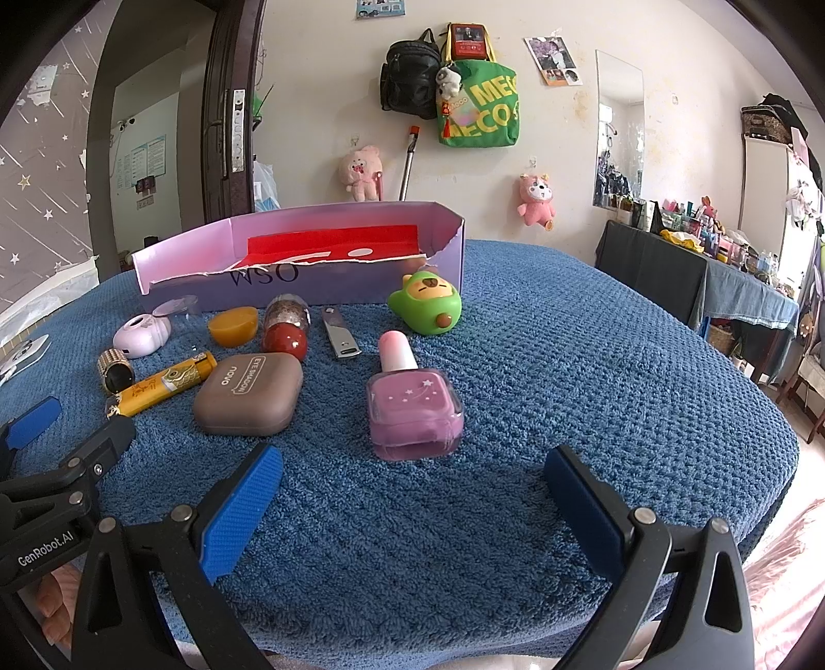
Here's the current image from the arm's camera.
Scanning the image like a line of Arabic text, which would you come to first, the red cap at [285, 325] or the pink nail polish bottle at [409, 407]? the pink nail polish bottle
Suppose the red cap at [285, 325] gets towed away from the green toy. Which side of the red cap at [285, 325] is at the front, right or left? left
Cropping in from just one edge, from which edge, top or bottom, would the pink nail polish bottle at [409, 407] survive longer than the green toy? top
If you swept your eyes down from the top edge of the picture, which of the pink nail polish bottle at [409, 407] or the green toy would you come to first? the green toy
